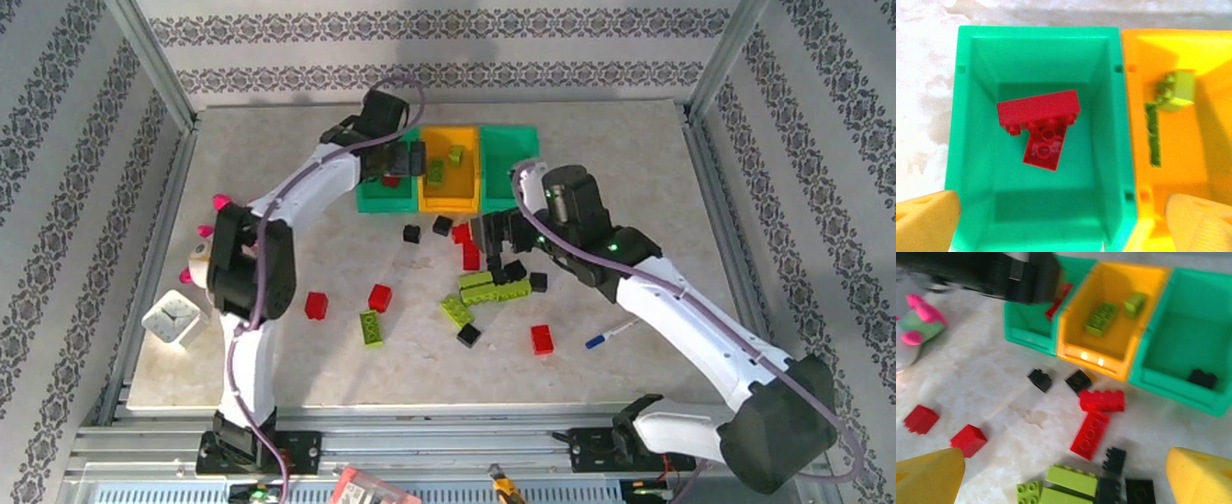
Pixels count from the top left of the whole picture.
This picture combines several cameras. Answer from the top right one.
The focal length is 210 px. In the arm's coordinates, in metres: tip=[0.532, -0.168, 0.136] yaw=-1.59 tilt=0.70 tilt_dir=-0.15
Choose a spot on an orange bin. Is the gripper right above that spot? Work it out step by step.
Orange bin: pixel (1211, 157)
Going straight down, the gripper lands at: (1049, 190)
Offset right in the picture ≈ 0.165 m
Offset up in the picture ≈ 0.033 m
Picture right, in the arm's axes = (cos(yaw), sin(yaw)) = (cos(-1.59), sin(-1.59)) = (-0.019, -1.000)
Picture up, in the arm's axes = (-sin(yaw), cos(yaw)) = (1.000, -0.019)
Move = offset right · picture right + offset up · picture up = 0.165 · (-0.019, -1.000) + 0.033 · (1.000, -0.019) = (0.030, -0.166) m
Goal = tip + move = (0.532, -0.168) + (0.030, -0.166) = (0.562, -0.334) m
Distance to move = √(0.030² + (-0.166)²) = 0.169 m
Lined up (within 0.02 m)? 0.169 ≥ 0.02, so no
